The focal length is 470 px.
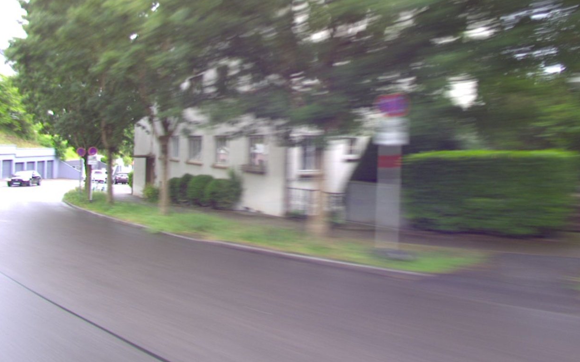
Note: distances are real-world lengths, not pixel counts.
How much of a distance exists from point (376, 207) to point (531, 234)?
154 inches

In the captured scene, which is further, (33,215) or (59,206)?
(59,206)

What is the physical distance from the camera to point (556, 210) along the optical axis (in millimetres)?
9428

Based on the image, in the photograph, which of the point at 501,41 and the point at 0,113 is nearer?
the point at 501,41

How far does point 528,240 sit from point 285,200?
25.1 ft

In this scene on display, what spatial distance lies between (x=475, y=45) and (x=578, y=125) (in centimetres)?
699

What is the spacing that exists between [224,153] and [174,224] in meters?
8.60

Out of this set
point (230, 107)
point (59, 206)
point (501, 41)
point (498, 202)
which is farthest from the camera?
point (59, 206)

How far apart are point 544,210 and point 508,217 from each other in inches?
27.7

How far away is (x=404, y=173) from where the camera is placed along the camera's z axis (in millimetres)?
12867

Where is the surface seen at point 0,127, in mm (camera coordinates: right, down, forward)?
(-40506, -7385, 65115)

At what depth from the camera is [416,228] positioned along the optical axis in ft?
39.2

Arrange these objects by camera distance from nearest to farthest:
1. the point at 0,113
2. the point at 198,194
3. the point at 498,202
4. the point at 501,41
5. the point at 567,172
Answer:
1. the point at 501,41
2. the point at 567,172
3. the point at 498,202
4. the point at 198,194
5. the point at 0,113

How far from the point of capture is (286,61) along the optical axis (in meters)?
11.1

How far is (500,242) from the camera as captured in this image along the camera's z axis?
32.7ft

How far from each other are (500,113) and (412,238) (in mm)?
3660

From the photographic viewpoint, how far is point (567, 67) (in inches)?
287

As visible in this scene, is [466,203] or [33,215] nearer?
[466,203]

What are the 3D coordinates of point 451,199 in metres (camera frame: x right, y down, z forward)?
(3.74, 0.42, 10.88)

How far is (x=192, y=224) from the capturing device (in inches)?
499

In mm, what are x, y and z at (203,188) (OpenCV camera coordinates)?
(-3748, 313, 20426)

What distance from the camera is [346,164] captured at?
1669 centimetres

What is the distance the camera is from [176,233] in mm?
12199
